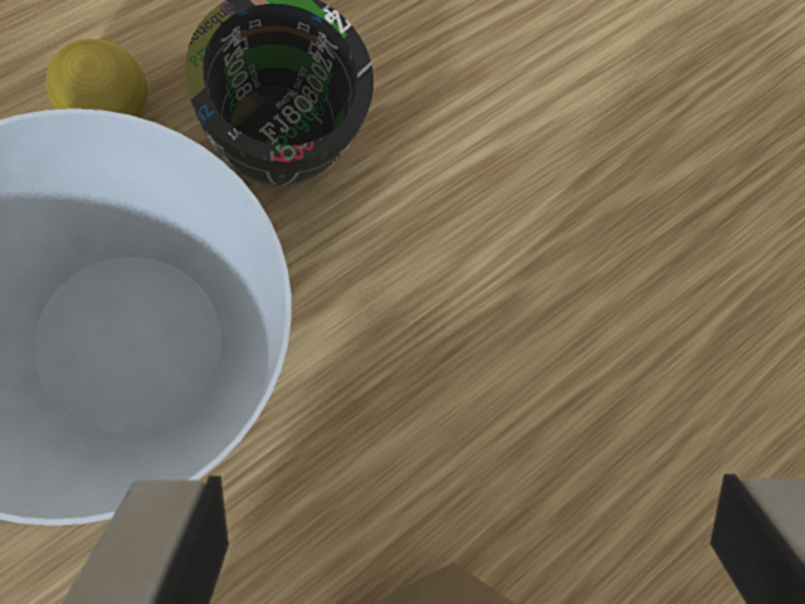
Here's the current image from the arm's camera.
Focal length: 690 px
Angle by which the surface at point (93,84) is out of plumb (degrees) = 67
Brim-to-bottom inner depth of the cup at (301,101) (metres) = 0.04
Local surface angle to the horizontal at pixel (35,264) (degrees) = 71
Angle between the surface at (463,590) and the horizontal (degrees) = 90
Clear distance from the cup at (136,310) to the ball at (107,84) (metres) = 0.03
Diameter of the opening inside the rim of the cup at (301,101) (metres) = 0.04
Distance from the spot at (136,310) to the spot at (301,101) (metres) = 0.09
